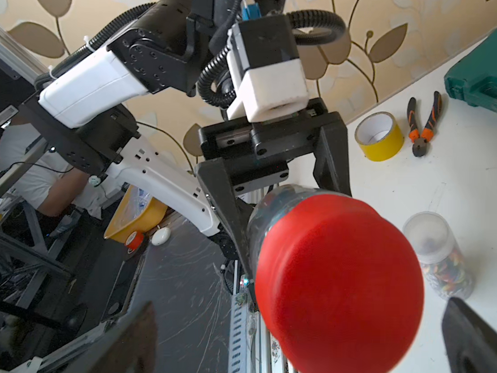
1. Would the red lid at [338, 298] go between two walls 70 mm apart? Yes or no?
Yes
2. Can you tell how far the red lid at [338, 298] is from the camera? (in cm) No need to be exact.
Roughly 10 cm
